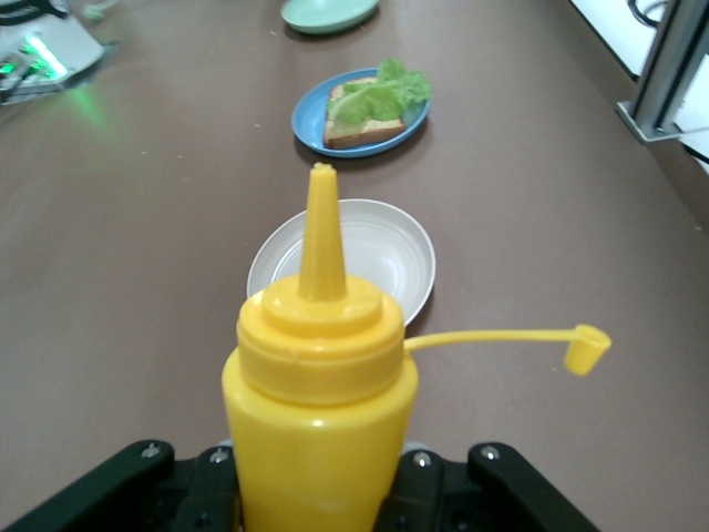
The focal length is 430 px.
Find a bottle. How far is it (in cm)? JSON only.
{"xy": [321, 376], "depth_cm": 8.5}
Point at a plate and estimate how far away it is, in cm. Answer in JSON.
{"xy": [388, 246], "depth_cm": 47.4}
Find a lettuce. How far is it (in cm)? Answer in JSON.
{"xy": [384, 99], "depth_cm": 58.3}
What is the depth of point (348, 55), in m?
0.753
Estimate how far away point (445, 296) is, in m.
0.430
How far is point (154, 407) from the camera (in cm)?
41.8
